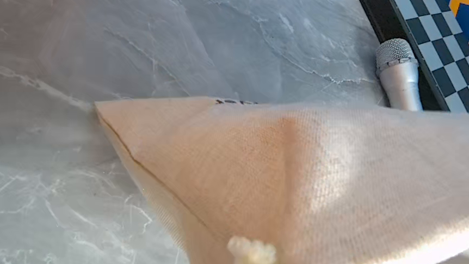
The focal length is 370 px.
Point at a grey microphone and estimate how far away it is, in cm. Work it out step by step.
Pixel: (394, 56)
Edge pixels: (378, 77), (418, 73)
Size in the image = sqrt((418 - 378)^2 + (77 - 73)^2) = 40 px
Actual size ≈ 4.5 cm
Depth = focal length * actual size / size in the image = 370 * 4.5 / 40 = 41.6 cm
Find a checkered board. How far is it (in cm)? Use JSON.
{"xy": [442, 42], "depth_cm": 51.2}
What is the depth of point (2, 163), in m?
0.219
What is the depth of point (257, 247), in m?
0.084
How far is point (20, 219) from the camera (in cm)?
21.4
